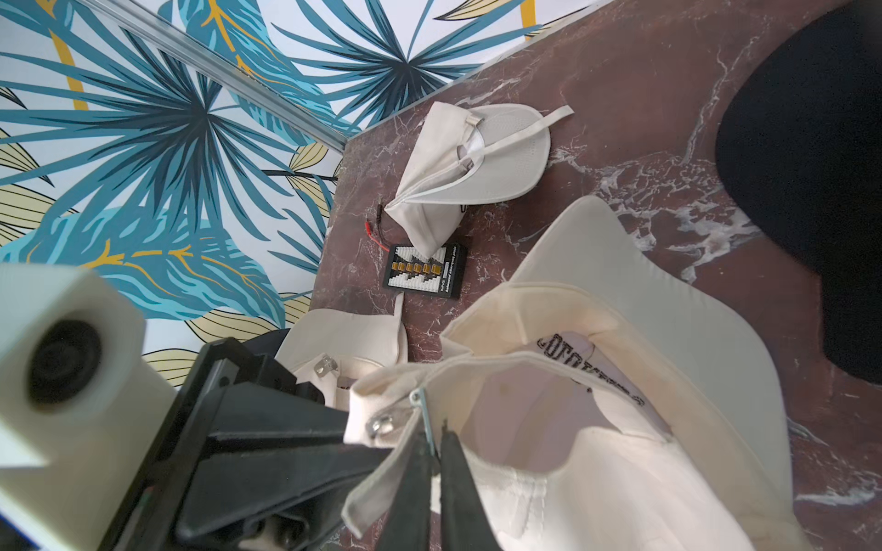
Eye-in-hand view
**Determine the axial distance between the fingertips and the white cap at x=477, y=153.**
342 mm or so.

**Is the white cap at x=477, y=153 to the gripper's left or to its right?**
From what I can see, right.

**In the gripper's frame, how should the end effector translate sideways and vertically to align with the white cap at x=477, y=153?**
You'd move 51 mm right and 39 mm up.

